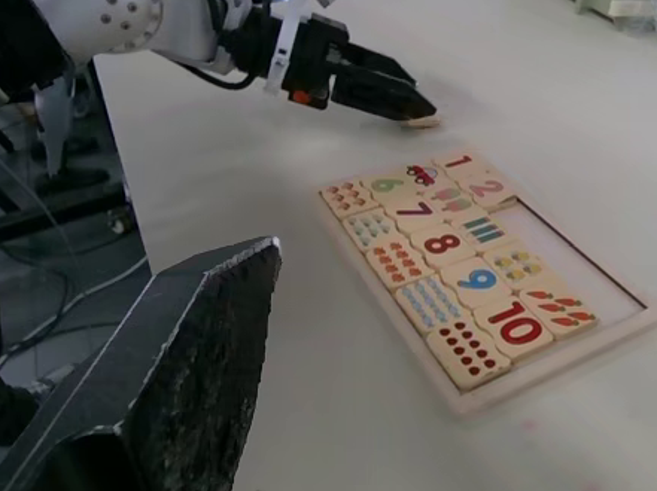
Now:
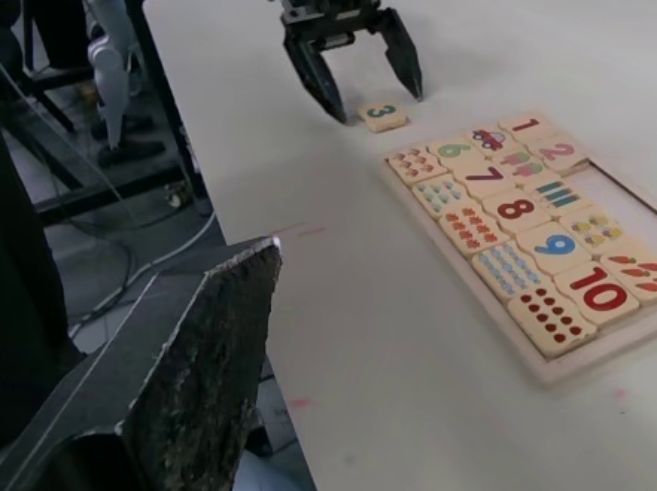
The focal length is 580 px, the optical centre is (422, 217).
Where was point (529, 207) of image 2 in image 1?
[455, 242]
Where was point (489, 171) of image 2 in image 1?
[419, 206]
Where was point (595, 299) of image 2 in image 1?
[511, 333]
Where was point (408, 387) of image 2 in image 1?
[323, 420]
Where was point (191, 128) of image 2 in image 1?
[125, 155]
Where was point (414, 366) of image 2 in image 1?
[331, 399]
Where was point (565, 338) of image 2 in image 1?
[479, 371]
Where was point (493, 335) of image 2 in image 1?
[411, 368]
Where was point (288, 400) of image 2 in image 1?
hidden
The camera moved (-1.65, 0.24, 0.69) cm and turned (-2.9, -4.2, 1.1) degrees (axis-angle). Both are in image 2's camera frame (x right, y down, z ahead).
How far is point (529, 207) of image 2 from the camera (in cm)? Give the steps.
Same point in image 1: (455, 242)
Lens distortion: small
With the camera's turn undone = (455, 242) rotated by (2.9, 4.2, -1.1) degrees = (498, 212)
Disparity in x = 498 - 529 = -31 px
Pixels from centre = 498 - 422 = 76 px
Depth = (focal length * move right - pixels from centre * move ahead) / disparity = (580 * (-1.65) - 76 * 0.69) / (-31) = (-957 - 52.44) / (-31) = -1009.44 / (-31) = 32.6 cm
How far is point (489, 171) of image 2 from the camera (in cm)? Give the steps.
Same point in image 1: (419, 206)
Lens distortion: small
With the camera's turn undone = (419, 206) rotated by (2.9, 4.2, -1.1) degrees = (461, 176)
Disparity in x = 461 - 489 = -28 px
Pixels from centre = 461 - 422 = 39 px
Depth = (focal length * move right - pixels from centre * move ahead) / disparity = (580 * (-1.65) - 39 * 0.69) / (-28) = (-957 - 26.91) / (-28) = -983.91 / (-28) = 35.1 cm
